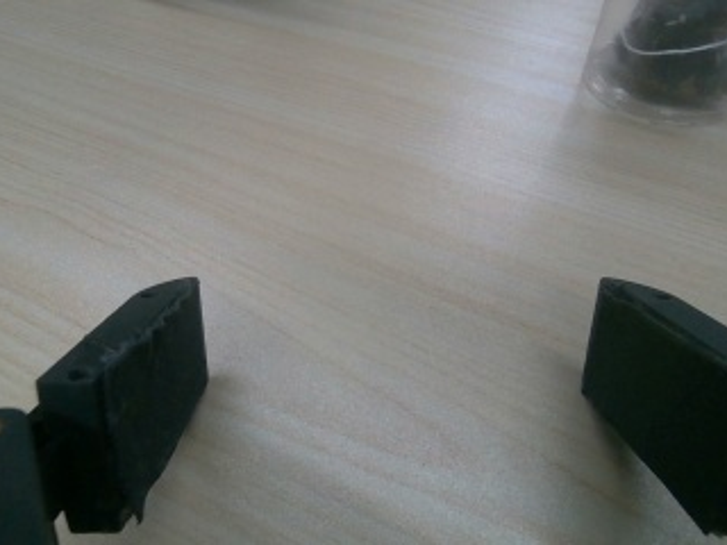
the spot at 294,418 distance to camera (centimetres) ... 9.7
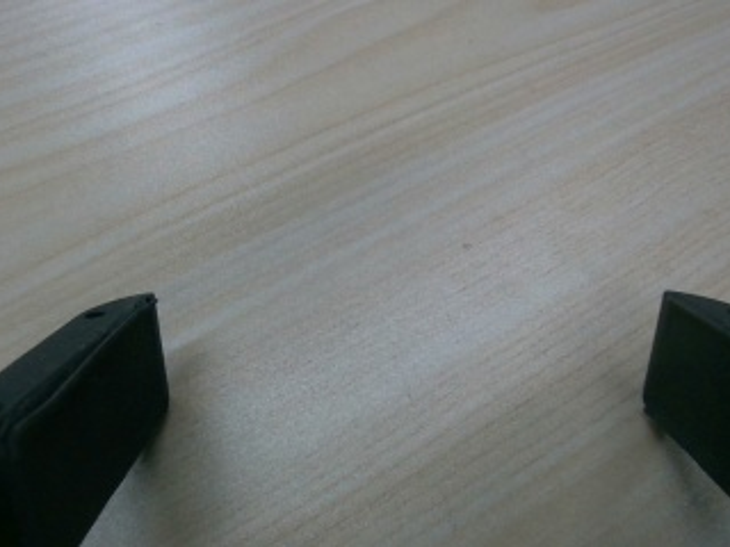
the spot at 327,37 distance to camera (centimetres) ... 16.0
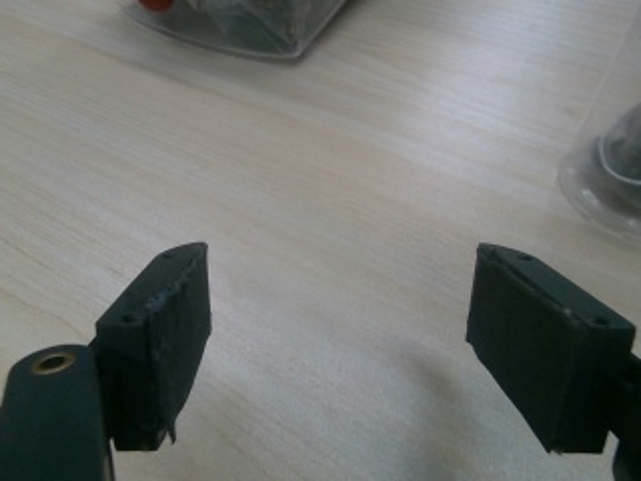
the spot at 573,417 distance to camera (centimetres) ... 6.9
